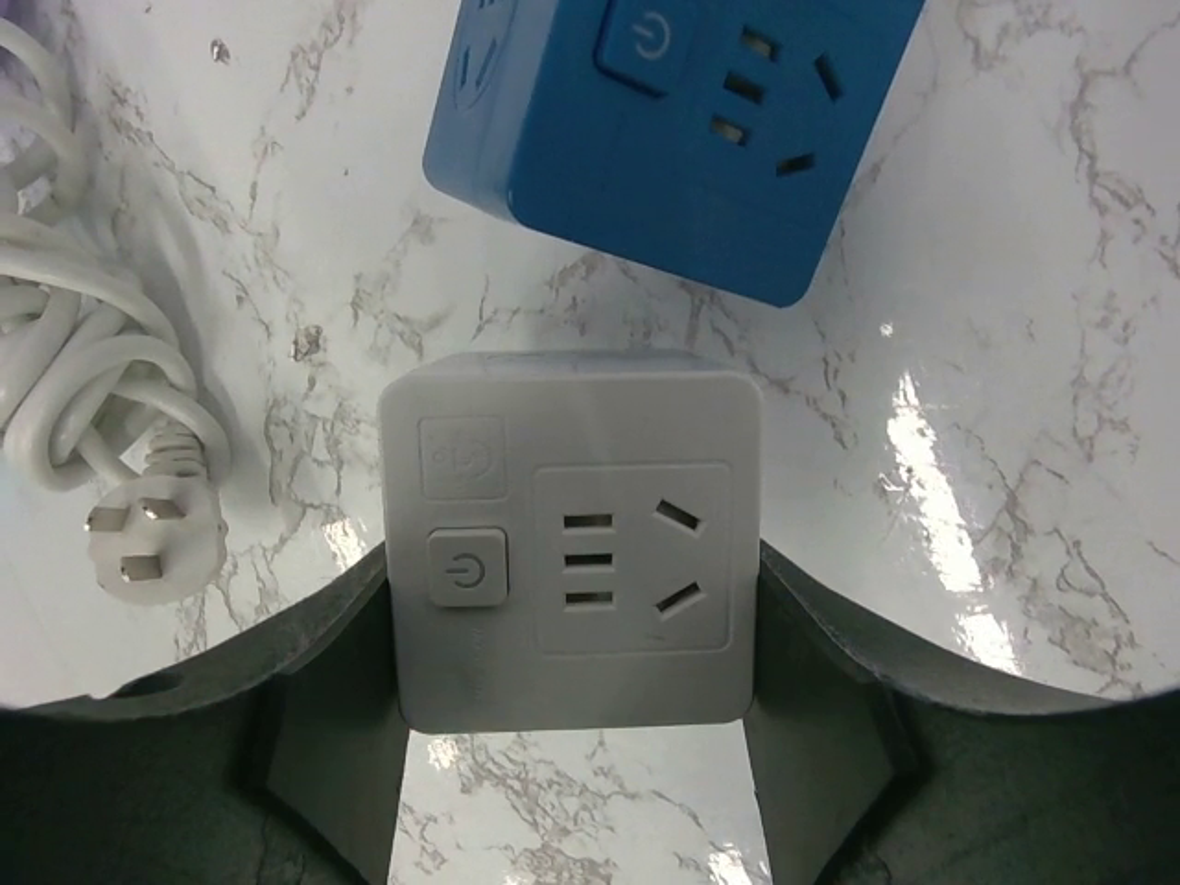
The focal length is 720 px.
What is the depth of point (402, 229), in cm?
19.4
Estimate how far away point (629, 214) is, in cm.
10.8
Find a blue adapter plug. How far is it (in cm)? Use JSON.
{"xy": [683, 137], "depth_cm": 10.6}
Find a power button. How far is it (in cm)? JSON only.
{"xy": [646, 41], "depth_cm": 9.8}
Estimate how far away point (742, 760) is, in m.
0.198
